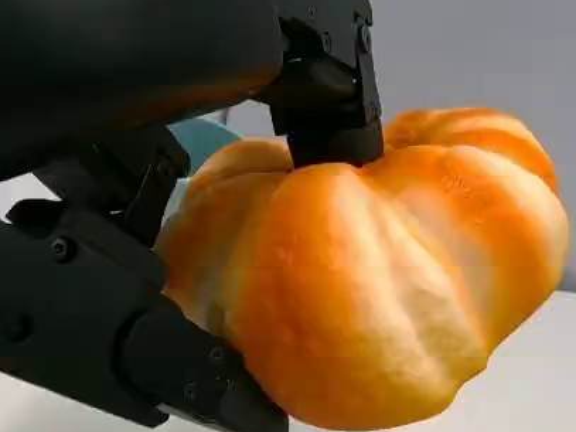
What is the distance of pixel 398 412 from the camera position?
0.333ft

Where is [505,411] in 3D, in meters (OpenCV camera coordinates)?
(0.125, 0.112, 0.316)

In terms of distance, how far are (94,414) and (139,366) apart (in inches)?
7.40

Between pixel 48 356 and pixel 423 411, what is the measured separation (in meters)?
0.066

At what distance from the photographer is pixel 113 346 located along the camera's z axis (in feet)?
0.289

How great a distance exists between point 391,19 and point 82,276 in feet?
1.164

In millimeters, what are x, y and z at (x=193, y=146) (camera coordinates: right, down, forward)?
(-56, -41, 329)

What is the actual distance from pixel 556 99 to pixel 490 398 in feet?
0.712

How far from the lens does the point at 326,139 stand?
13.5 centimetres

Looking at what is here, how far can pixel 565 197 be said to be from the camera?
16.82 inches

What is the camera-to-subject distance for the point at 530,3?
369 mm

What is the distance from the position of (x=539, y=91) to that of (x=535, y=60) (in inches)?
0.90

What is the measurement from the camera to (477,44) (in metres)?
0.388

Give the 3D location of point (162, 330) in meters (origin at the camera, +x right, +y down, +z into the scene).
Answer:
(-0.021, 0.019, 0.093)

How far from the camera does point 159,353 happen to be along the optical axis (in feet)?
0.304

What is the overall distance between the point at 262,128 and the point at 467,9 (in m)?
0.175

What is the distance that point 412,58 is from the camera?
0.402 m

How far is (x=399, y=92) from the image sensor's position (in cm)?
41.5
